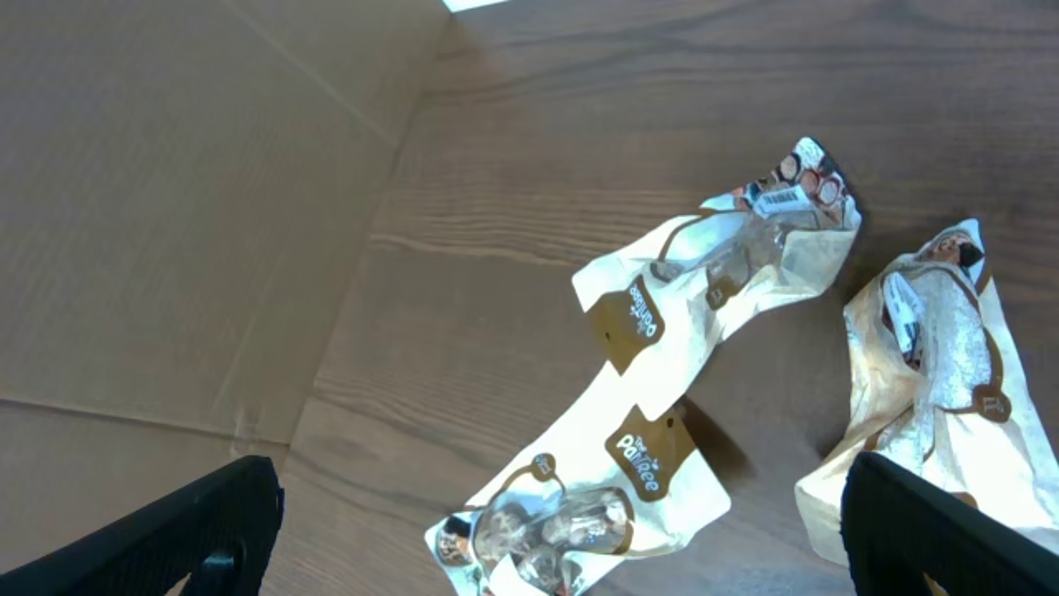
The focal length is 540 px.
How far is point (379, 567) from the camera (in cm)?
49.5
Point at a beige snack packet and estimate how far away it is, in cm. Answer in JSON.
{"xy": [740, 257], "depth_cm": 39.8}
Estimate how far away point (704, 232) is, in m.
0.441
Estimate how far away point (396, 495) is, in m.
0.513
